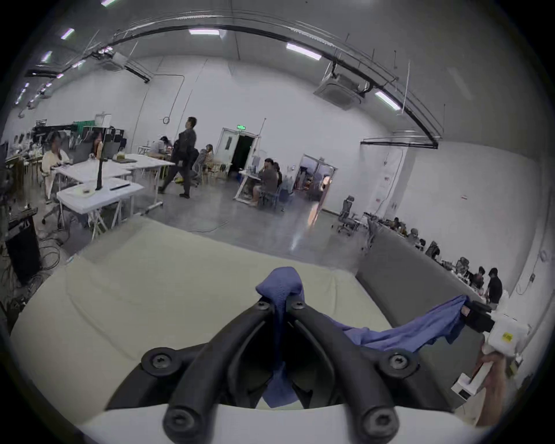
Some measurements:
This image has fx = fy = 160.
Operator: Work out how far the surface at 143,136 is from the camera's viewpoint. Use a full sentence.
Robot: The surface at 143,136 sits 5.04 m from the camera.
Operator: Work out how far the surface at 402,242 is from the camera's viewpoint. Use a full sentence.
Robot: The surface at 402,242 sits 0.99 m from the camera.
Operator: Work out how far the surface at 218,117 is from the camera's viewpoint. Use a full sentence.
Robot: The surface at 218,117 sits 5.46 m from the camera.
